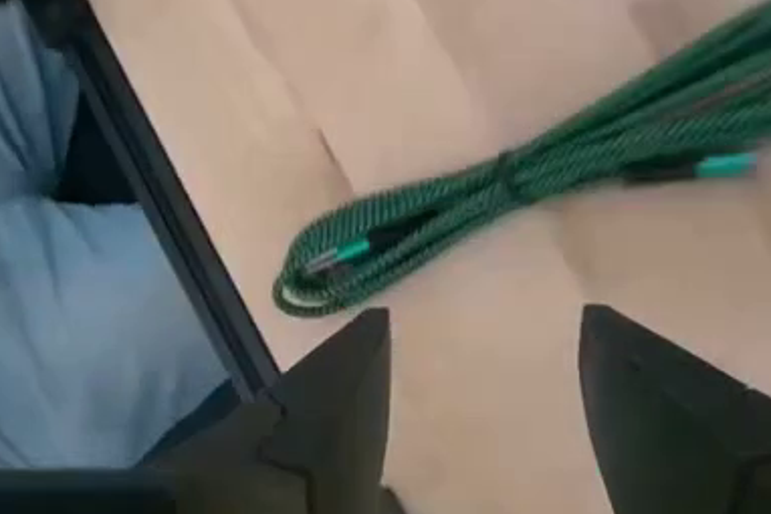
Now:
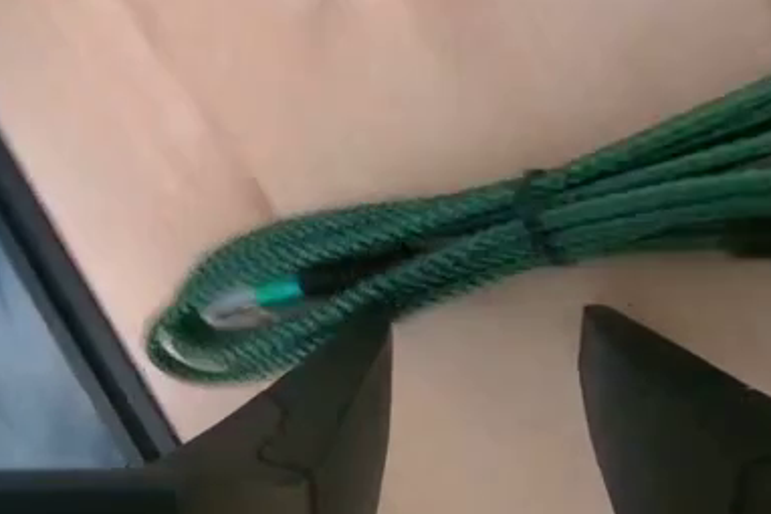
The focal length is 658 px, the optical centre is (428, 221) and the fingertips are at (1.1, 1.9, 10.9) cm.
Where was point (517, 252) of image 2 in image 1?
[500, 201]
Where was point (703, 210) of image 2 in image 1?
[606, 162]
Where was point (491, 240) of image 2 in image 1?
[485, 198]
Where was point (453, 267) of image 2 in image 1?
[463, 218]
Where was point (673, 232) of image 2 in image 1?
[589, 177]
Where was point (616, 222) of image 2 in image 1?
[557, 176]
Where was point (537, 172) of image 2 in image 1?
[509, 152]
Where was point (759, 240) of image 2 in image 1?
[637, 175]
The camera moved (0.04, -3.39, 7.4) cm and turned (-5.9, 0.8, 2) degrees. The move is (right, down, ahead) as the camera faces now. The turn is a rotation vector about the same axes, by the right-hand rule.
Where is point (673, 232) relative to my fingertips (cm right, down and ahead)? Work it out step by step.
Same point in image 1: (589, 177)
Lens distortion: small
Corrected for the turn = (589, 177) rotated by (5.9, -0.8, -2) degrees = (578, 103)
Parallax in y = 103 - 232 = -129 px
Pixels from centre = 103 - 221 = -118 px
Depth = (focal length * move down - pixels from centre * move ahead) / parallax = (658 * (-3.39) - (-118) * 7.4) / (-129) = (-2230.62 - (-873.2)) / (-129) = -1357.42 / (-129) = 10.5 cm
Right of the camera = (x - centre x) * depth / focal length = (673 - 428) * 10.5 / 658 = 3.9 cm
Down from the camera = (y - centre y) * depth / focal length = (232 - 221) * 10.5 / 658 = 0.2 cm
Offset = (right, down, depth) - fingertips = (3.9, 0.2, 10.5) - (1.1, 1.9, 10.9) = (2.8, -1.7, -0.4) cm
Between the fingers? maybe
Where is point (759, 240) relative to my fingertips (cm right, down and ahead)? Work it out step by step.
Same point in image 1: (637, 175)
Lens distortion: small
Corrected for the turn = (637, 175) rotated by (5.9, -0.8, -2) degrees = (627, 99)
Parallax in y = 99 - 240 = -141 px
Pixels from centre = 99 - 221 = -122 px
Depth = (focal length * move down - pixels from centre * move ahead) / parallax = (658 * (-3.39) - (-122) * 7.4) / (-141) = (-2230.62 - (-902.8)) / (-141) = -1327.82 / (-141) = 9.4 cm
Right of the camera = (x - centre x) * depth / focal length = (759 - 428) * 9.4 / 658 = 4.7 cm
Down from the camera = (y - centre y) * depth / focal length = (240 - 221) * 9.4 / 658 = 0.3 cm
Offset = (right, down, depth) - fingertips = (4.7, 0.3, 9.4) - (1.1, 1.9, 10.9) = (3.6, -1.6, -1.5) cm
Between the fingers? no
